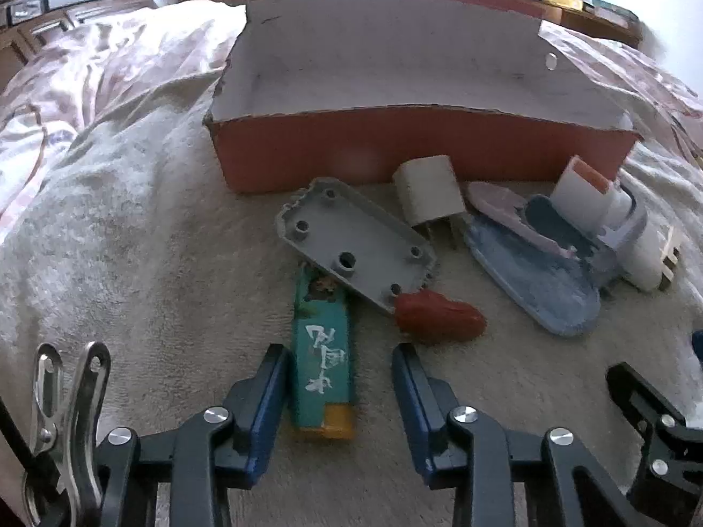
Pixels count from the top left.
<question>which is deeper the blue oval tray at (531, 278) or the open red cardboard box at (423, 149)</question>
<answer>the open red cardboard box</answer>
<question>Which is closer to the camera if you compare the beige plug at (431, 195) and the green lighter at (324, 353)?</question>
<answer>the green lighter</answer>
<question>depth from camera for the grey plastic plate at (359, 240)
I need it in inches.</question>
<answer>roughly 5.6 in</answer>
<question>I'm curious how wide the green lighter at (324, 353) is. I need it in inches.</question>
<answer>roughly 0.8 in</answer>
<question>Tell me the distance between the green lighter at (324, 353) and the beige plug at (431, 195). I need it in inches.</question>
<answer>roughly 3.2 in</answer>
